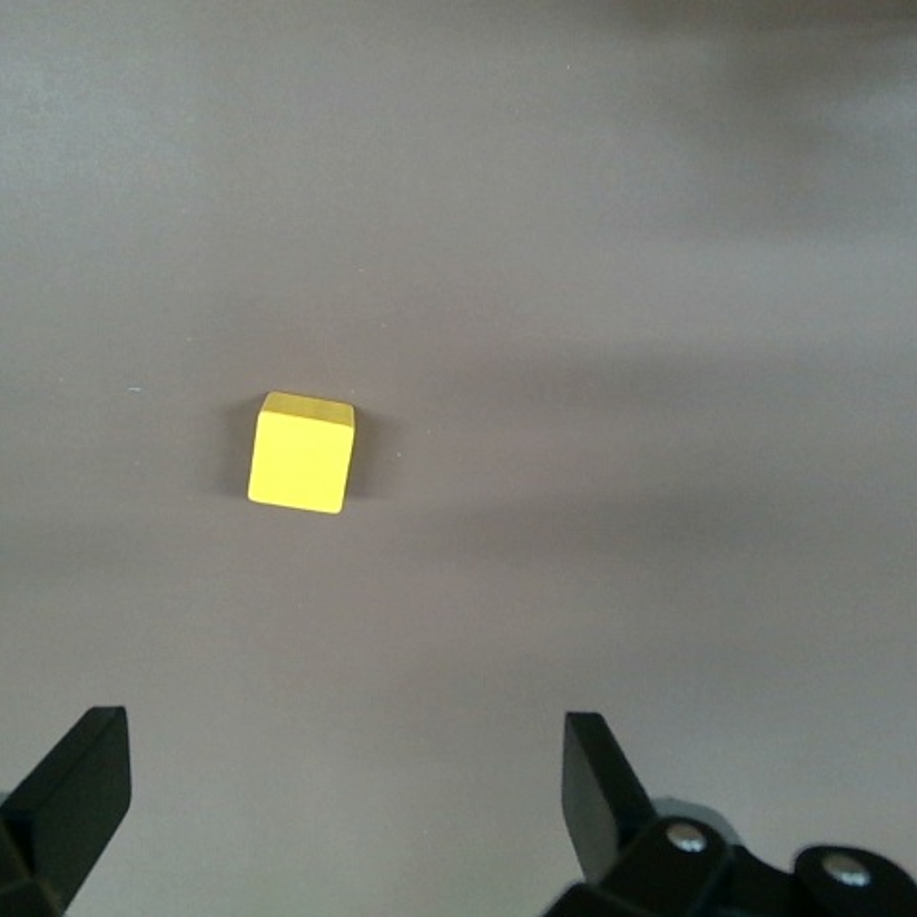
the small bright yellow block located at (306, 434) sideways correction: 3.5 cm to the left
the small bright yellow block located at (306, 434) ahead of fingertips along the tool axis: 21.9 cm
